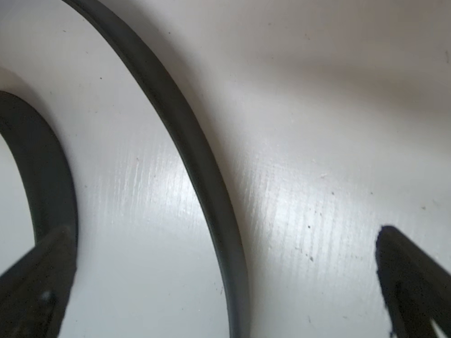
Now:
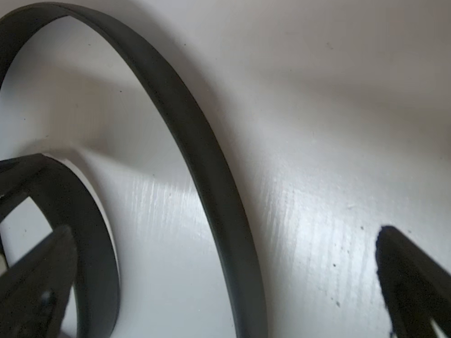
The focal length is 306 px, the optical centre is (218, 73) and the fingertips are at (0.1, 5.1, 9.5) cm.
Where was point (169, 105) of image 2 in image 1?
[156, 90]
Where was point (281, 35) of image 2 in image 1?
[263, 26]
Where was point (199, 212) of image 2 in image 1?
[183, 188]
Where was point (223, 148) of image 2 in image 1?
[207, 129]
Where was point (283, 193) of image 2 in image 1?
[264, 168]
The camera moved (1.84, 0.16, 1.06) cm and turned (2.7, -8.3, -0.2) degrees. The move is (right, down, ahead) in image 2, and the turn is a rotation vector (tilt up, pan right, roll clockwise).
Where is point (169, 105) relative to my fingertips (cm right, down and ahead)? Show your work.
Same point in image 1: (156, 90)
Lens distortion: small
With the camera's turn undone = (156, 90) rotated by (-2.7, 8.3, 0.2) degrees = (201, 104)
Disparity in x = 201 − 169 = 32 px
Pixels from centre = 201 − 218 = -17 px
Depth = (focal length × move right − pixels from centre × move ahead) / disparity = (306 × 1.84 − (-17) × 1.06) / 32 = (563.04 − (-18.02)) / 32 = 581.06 / 32 = 18.2 cm
Right of the camera = (x − centre x) × depth / focal length = (169 − 218) × 18.2 / 306 = -2.9 cm
Down from the camera = (y − centre y) × depth / focal length = (105 − 73) × 18.2 / 306 = 1.9 cm
Offset = (right, down, depth) − fingertips = (-2.9, 1.9, 18.2) − (0.1, 5.1, 9.5) = (-3.0, -3.2, 8.7) cm
Between the fingers? no
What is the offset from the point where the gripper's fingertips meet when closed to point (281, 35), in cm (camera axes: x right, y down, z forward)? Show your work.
Same point in image 1: (263, 26)
Lens distortion: small
With the camera's turn undone = (263, 26) rotated by (-2.7, 8.3, 0.2) degrees = (309, 40)
Disparity in x = 309 − 281 = 28 px
Pixels from centre = 309 − 218 = 91 px
Depth = (focal length × move right − pixels from centre × move ahead) / disparity = (306 × 1.84 − 91 × 1.06) / 28 = (563.04 − 96.46) / 28 = 466.58 / 28 = 16.7 cm
Right of the camera ≈ 3.4 cm
Down from the camera ≈ -1.9 cm
Offset = (right, down, depth) − fingertips = (3.4, -1.9, 16.7) − (0.1, 5.1, 9.5) = (3.3, -7.0, 7.2) cm
Between the fingers? no
